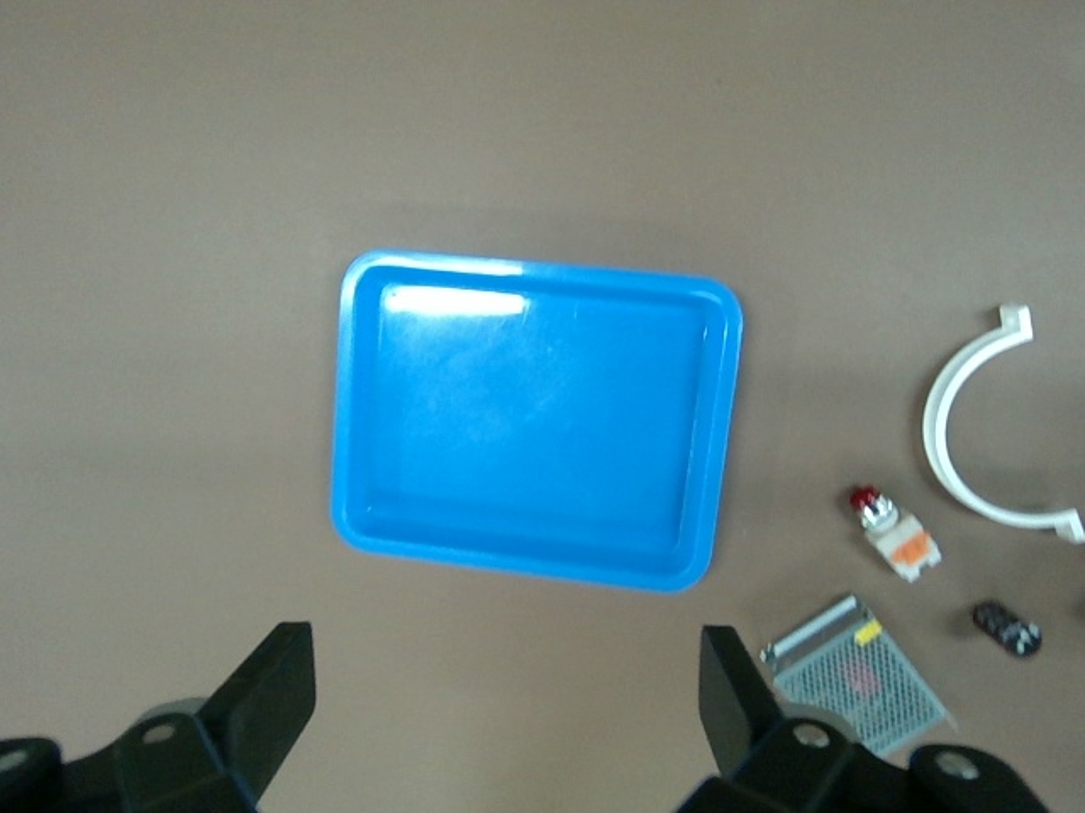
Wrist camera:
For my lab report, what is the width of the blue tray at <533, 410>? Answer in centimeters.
33.1
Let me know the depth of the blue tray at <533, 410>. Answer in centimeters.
57.4
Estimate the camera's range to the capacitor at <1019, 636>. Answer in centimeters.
51.4
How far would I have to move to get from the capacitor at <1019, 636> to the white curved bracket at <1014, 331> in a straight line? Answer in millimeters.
241
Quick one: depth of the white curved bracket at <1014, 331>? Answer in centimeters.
50.8
